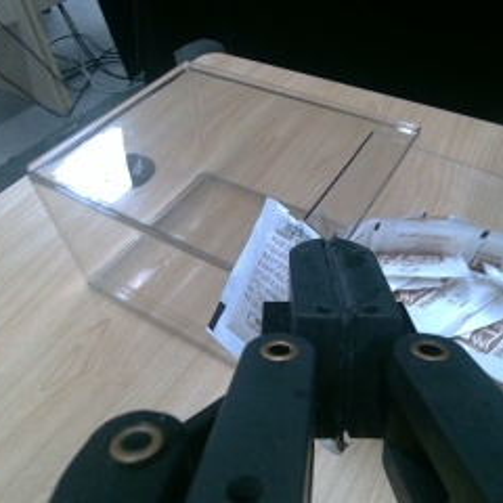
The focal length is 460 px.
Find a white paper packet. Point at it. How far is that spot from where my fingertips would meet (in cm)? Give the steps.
Where the fingertips would meet: pixel (322, 277), depth ≈ 11.2 cm
White paper packet: pixel (263, 275), depth ≈ 13.8 cm
Forward = object depth − fingertip depth = 13.8 − 11.2 = 2.6 cm
Right of the fingertips ≈ -1.6 cm
Down from the fingertips ≈ 0.1 cm
Total distance = √(forward² + right² + down²) = √(2.6² + (-1.6)² + 0.1²) = 3.1 cm
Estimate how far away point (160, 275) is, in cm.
25.9
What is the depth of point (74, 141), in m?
0.280
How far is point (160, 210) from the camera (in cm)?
39.4
